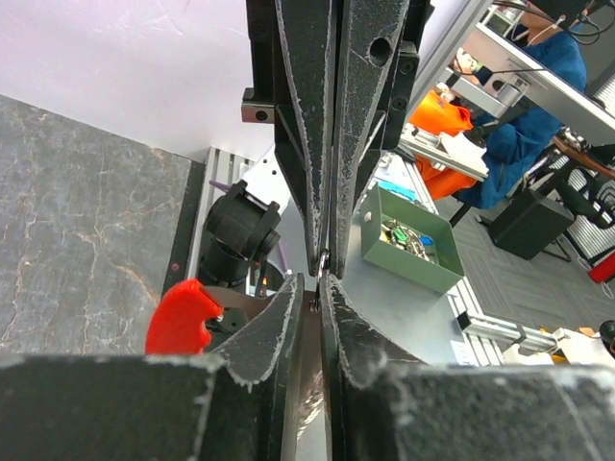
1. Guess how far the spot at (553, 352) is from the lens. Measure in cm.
Roughly 84.3 centimeters.
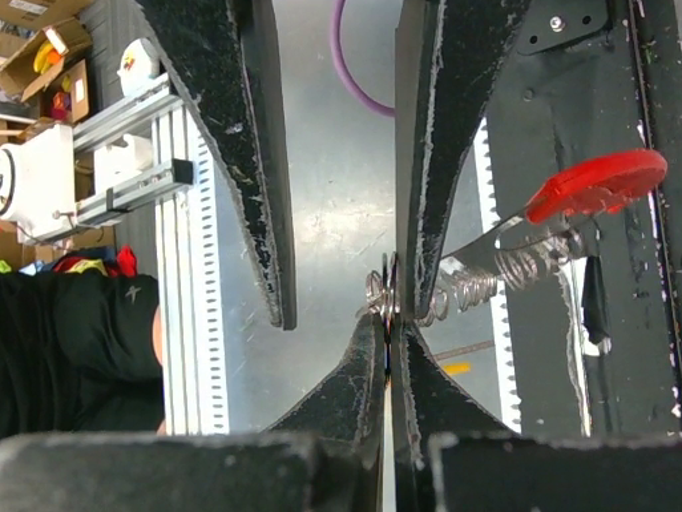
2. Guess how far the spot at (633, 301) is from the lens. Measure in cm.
Roughly 36.9 centimeters.
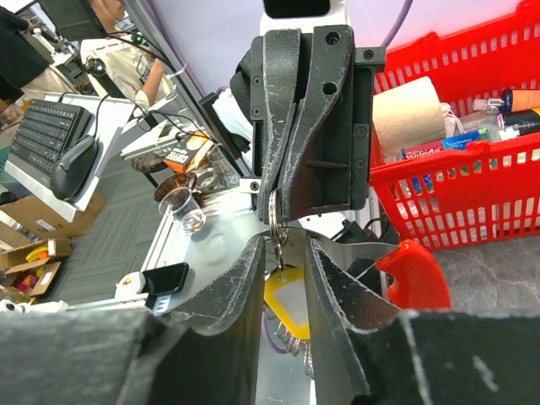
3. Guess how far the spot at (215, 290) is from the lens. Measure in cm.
Roughly 9.2 centimeters.
